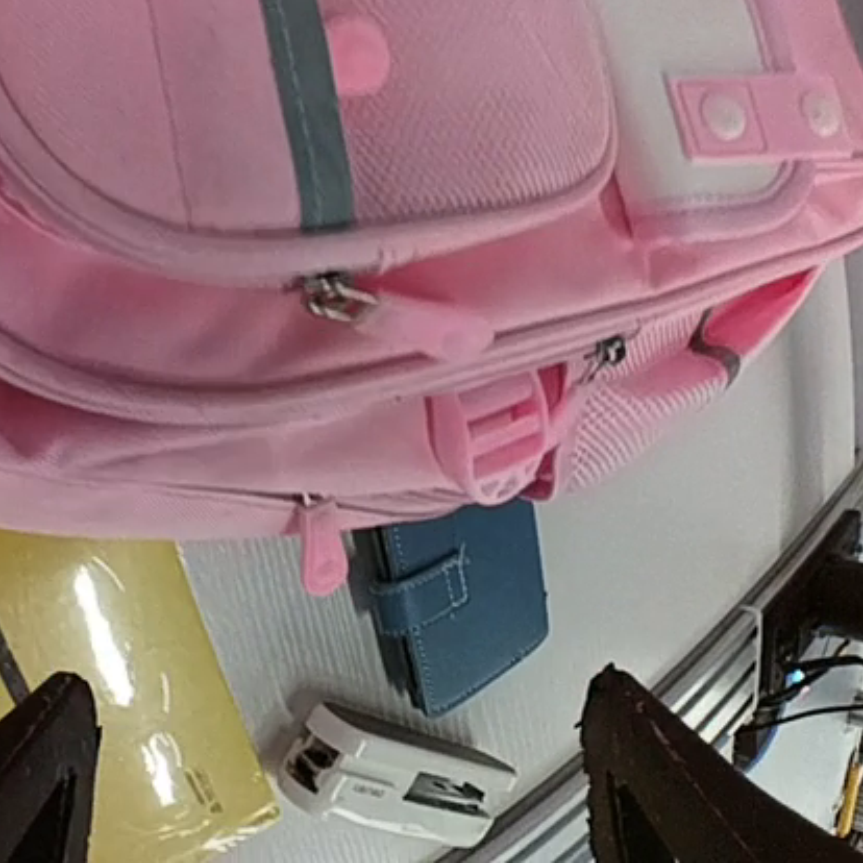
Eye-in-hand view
- Which of the two, the bag seen at column 313, row 201 or the wallet seen at column 457, row 590, is farther from the gripper's fingertips right now?
- the wallet
- In the camera's frame, what displacement brings the bag seen at column 313, row 201 to where the grey strip seen at column 294, row 28 is? Give left/right, up/down and forward/back.
- 0.1 inches left, then 1.1 inches up, then 0.2 inches back
